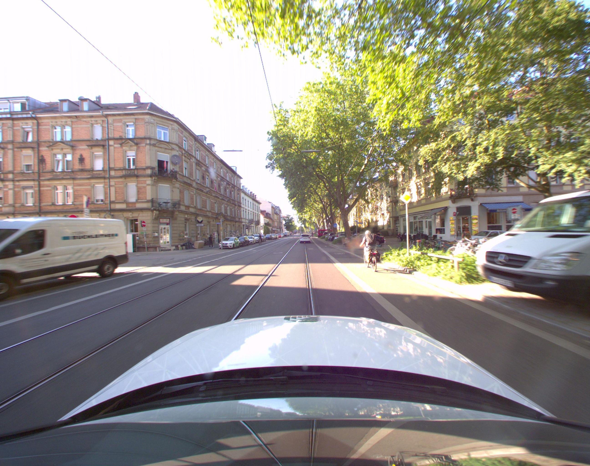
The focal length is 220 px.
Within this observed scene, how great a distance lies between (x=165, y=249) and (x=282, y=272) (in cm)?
2169

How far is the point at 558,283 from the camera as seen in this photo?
3.68 m

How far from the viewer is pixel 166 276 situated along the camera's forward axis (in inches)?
354

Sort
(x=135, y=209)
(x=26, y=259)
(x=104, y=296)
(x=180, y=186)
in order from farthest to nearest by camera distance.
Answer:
(x=180, y=186)
(x=135, y=209)
(x=26, y=259)
(x=104, y=296)

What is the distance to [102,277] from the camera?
9.34 metres

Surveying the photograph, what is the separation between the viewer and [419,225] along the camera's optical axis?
3821 centimetres

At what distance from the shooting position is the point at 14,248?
648 centimetres

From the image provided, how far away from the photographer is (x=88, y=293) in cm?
670

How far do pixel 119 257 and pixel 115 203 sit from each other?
18.9 metres

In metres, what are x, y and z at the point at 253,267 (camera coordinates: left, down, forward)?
(2.12, 1.65, 10.21)

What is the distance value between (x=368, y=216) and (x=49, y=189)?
186 ft

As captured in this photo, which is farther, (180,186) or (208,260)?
(180,186)

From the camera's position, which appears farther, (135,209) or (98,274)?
(135,209)

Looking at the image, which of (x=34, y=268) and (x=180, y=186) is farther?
(x=180, y=186)

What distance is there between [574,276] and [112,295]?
400 inches

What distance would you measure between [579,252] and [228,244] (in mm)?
26568

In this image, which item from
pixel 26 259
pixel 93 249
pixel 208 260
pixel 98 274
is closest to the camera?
pixel 26 259

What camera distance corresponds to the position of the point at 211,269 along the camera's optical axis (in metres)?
10.2

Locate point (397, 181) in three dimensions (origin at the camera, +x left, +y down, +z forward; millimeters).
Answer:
(-17570, -8801, 39404)

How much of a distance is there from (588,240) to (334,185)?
2892 centimetres

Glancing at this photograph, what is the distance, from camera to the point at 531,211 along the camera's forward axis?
17.2ft

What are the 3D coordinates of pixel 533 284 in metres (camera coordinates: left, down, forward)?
(-4.15, 0.92, 3.91)

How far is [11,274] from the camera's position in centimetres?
660
